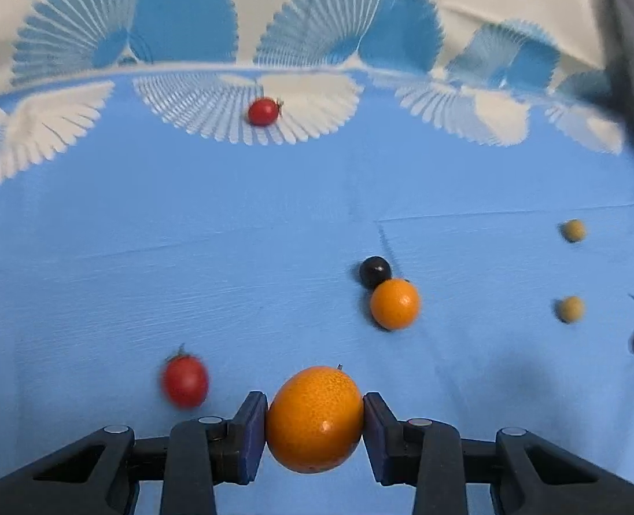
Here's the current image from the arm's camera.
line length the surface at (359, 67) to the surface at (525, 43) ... 32 cm
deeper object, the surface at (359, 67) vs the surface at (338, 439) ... The surface at (359, 67)
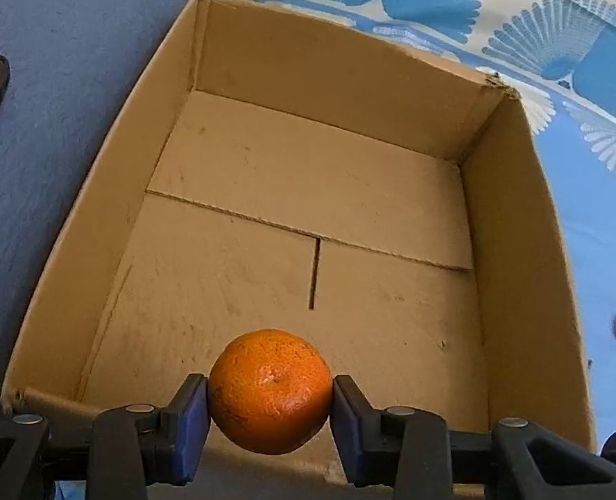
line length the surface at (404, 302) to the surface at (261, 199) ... 13 cm
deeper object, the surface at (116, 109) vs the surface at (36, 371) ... The surface at (116, 109)
